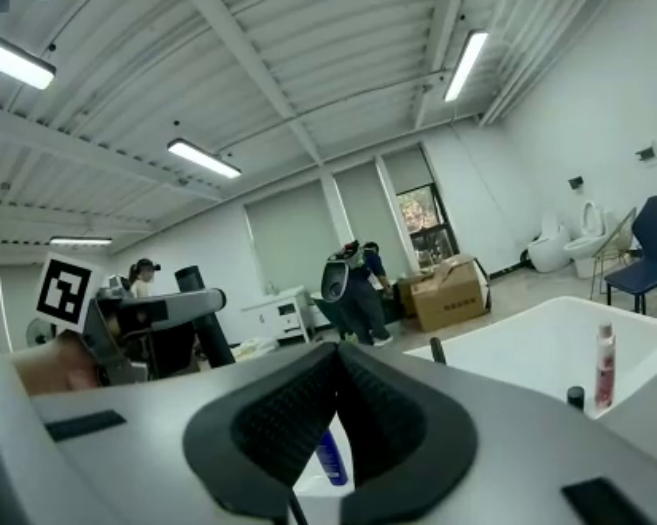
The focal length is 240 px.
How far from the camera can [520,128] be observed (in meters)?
2.65

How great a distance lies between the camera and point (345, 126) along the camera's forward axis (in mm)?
3037

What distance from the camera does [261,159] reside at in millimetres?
3308

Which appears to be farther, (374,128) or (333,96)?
(374,128)

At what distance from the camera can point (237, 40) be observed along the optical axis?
3.926 feet

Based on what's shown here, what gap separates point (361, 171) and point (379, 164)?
0.32 metres

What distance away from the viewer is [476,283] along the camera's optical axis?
2268mm

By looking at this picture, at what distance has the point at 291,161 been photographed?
3.60 meters

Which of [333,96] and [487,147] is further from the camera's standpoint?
[487,147]

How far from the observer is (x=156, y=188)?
308.9 cm

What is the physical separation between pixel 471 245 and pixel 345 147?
2.50 meters

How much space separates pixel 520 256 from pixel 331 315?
3.07 meters

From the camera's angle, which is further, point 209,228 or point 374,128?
point 209,228

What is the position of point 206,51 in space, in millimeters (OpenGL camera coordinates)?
(-958, 1537, -1303)

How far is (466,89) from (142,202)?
5.25 metres

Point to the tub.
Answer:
(579, 355)

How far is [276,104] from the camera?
196.2cm

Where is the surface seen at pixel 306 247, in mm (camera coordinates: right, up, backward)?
(-368, 246, -3968)
